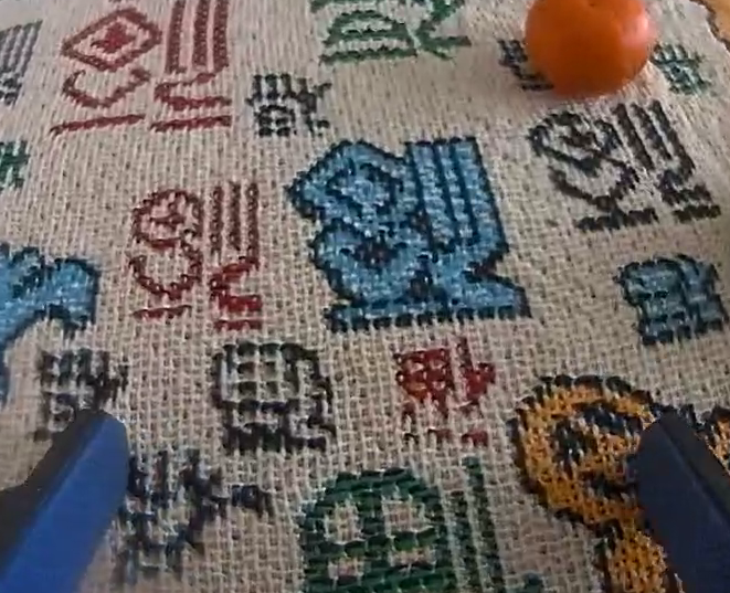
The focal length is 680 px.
**what is distance of the spot at (505, 370) to the camera**
12.6 cm.

**Which of these is closer to the viewer: the spot at (388, 329) or the spot at (202, 539)?**
The spot at (202, 539).

**The spot at (387, 495) is how far from the spot at (202, 539)?**
3.3 cm.

**The spot at (510, 500) is how far from the camera?**
11.3 cm.

**From the camera, how far is the spot at (554, 395)?**
12.3 cm.

**How far from the camera would you say the spot at (387, 495) is?**
11.4 cm.

**Give the depth of the spot at (699, 330) relative to the camera.**
12.9 cm.

